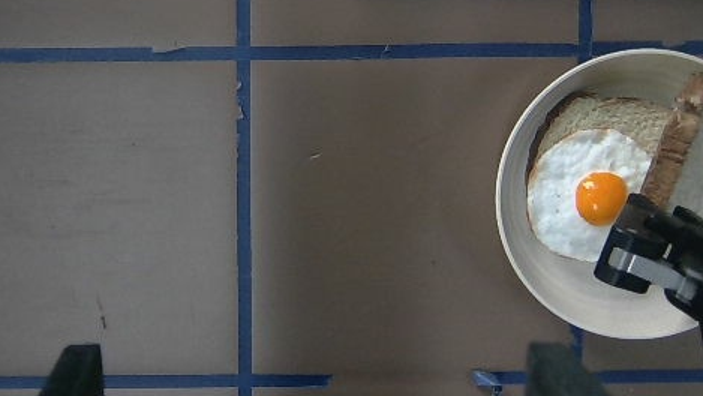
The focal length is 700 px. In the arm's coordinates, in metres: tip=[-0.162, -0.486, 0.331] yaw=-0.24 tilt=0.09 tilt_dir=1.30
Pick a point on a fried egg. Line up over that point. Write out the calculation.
Fried egg: pixel (588, 185)
Going straight down, the gripper lands at: (275, 178)
Error right in the image ≈ 0.211 m
Error up in the image ≈ -0.006 m
Image right, in the arm's axes = (cos(yaw), sin(yaw)) = (cos(-0.24), sin(-0.24)) = (0.971, -0.238)
Image up, in the arm's axes = (-sin(yaw), cos(yaw)) = (0.238, 0.971)
Move = error right × image right + error up × image up = 0.211 × (0.971, -0.238) + (-0.006) × (0.238, 0.971) = (0.203, -0.056) m
Goal = tip + move = (-0.162, -0.486) + (0.203, -0.056) = (0.041, -0.542) m
Distance to move = √(0.203² + (-0.056)²) = 0.211 m
Lined up to begin with (within 0.02 m)? 0.211 ≥ 0.02, so no
